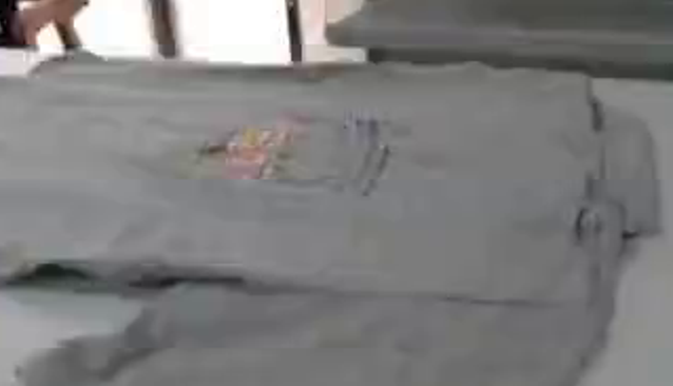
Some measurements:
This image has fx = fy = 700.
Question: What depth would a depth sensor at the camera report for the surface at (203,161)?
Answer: 50.5 centimeters

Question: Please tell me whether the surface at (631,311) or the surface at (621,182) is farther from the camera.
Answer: the surface at (621,182)

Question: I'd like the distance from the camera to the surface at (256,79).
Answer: 71.0 centimeters

